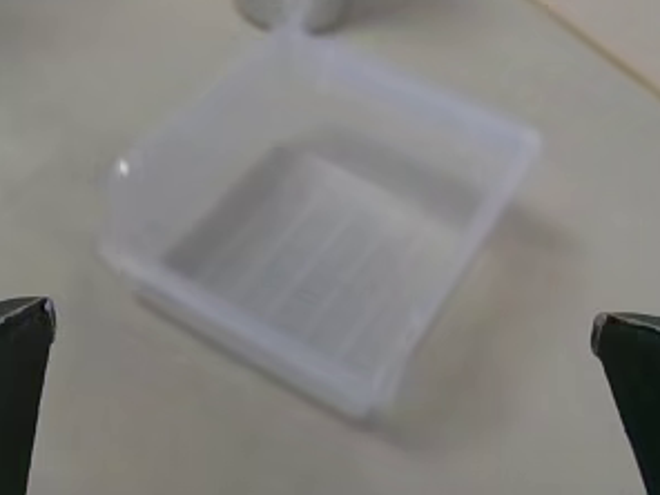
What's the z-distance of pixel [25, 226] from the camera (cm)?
28.0 centimetres
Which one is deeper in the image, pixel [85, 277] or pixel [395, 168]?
pixel [395, 168]
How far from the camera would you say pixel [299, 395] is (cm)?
25.0 centimetres
